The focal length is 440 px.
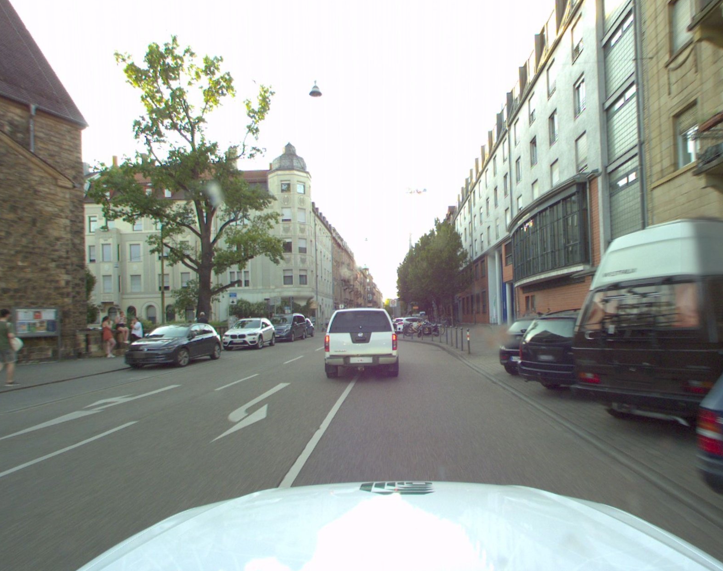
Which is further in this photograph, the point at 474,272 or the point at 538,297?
the point at 474,272

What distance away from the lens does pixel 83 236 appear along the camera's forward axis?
21872 millimetres

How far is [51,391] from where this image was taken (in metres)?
10.6

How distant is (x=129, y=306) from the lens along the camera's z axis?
178 feet

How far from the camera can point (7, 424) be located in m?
7.08

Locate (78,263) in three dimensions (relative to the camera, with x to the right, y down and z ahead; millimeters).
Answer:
(-12962, -938, 21570)

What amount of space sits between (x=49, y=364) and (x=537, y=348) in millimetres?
16874

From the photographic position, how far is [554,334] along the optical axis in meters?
7.44

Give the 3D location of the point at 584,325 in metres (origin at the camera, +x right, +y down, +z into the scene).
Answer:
(2.99, 0.53, 5.69)

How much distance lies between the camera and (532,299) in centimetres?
2940

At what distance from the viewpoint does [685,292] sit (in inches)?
184

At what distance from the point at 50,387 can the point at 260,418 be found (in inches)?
291

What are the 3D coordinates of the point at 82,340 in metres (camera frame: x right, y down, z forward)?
(-10.92, 2.19, 18.22)

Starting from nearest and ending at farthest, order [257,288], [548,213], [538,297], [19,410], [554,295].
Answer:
[19,410] → [548,213] → [554,295] → [538,297] → [257,288]

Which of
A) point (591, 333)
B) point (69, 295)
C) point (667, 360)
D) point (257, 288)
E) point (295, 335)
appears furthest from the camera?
point (257, 288)

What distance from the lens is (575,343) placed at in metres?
5.65

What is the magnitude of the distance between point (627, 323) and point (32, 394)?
1178 cm

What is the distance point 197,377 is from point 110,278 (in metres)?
48.5

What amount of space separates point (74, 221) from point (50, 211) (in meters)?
4.13

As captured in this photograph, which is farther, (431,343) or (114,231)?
(114,231)

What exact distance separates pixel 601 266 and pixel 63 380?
1328 centimetres

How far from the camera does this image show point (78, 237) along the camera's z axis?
21.7 m

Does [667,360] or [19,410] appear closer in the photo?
[667,360]
